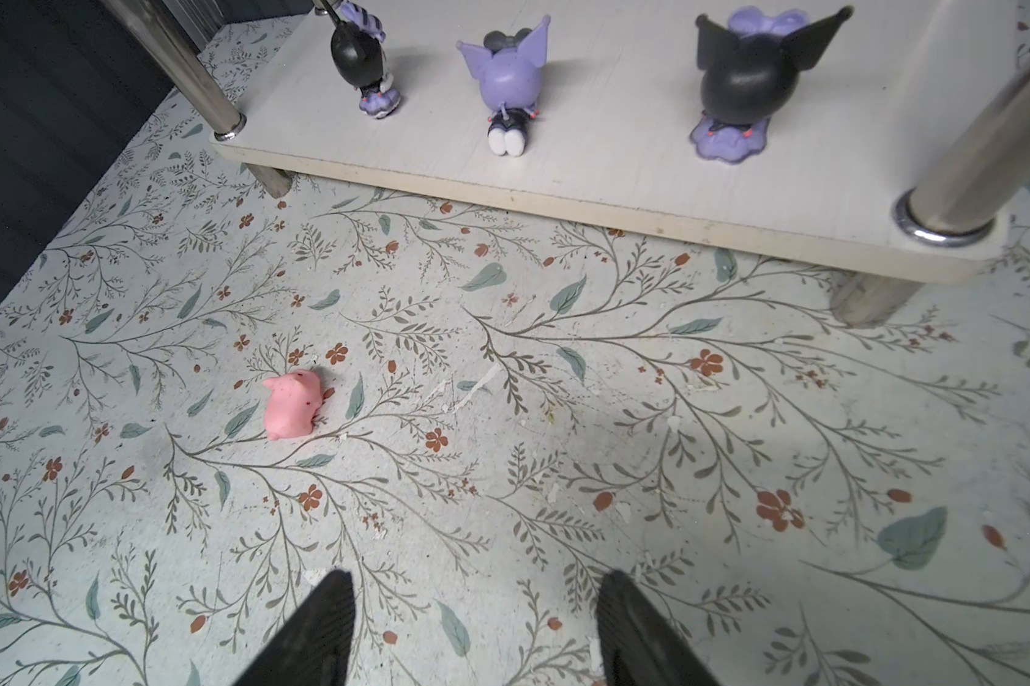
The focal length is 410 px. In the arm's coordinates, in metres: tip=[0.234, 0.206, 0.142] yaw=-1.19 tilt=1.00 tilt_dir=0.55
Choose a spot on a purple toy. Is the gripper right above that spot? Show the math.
Purple toy: pixel (507, 62)
Going straight down, the gripper lands at: (541, 597)
Error right in the image ≈ 0.016 m (as if seen from straight overhead; perspective puts the point's pixel left of the landing spot)
Error up in the image ≈ 0.240 m
Image right, in the arm's axes = (cos(yaw), sin(yaw)) = (cos(-1.19), sin(-1.19)) = (0.372, -0.928)
Image up, in the arm's axes = (-sin(yaw), cos(yaw)) = (0.928, 0.372)
Move = error right × image right + error up × image up = 0.016 × (0.372, -0.928) + 0.240 × (0.928, 0.372) = (0.229, 0.074) m
Goal = tip + move = (0.234, 0.206) + (0.229, 0.074) = (0.463, 0.280) m
Distance to move = √(0.229² + 0.074²) = 0.241 m
Lined up (within 0.02 m)? 0.241 ≥ 0.02, so no
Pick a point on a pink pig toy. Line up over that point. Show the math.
Pink pig toy: pixel (295, 401)
Going straight down, the gripper lands at: (541, 597)
Error right in the image ≈ -0.146 m
Error up in the image ≈ 0.106 m
Image right, in the arm's axes = (cos(yaw), sin(yaw)) = (cos(-1.19), sin(-1.19)) = (0.372, -0.928)
Image up, in the arm's axes = (-sin(yaw), cos(yaw)) = (0.928, 0.372)
Move = error right × image right + error up × image up = -0.146 × (0.372, -0.928) + 0.106 × (0.928, 0.372) = (0.044, 0.175) m
Goal = tip + move = (0.234, 0.206) + (0.044, 0.175) = (0.278, 0.381) m
Distance to move = √(0.044² + 0.175²) = 0.180 m
Lined up before moving (within 0.02 m)? 0.180 ≥ 0.02, so no
